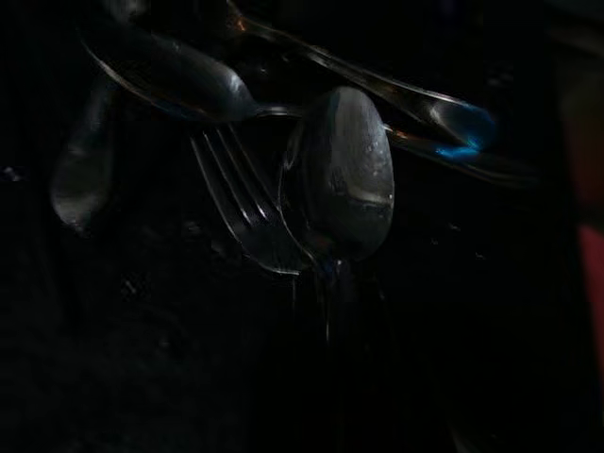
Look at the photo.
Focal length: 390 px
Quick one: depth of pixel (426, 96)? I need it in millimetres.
151 millimetres
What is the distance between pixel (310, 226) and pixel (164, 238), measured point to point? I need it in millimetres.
54 millimetres
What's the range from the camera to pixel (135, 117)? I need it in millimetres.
132 millimetres
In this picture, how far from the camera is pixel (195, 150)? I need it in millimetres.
132 millimetres
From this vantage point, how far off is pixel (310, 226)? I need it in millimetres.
103 millimetres
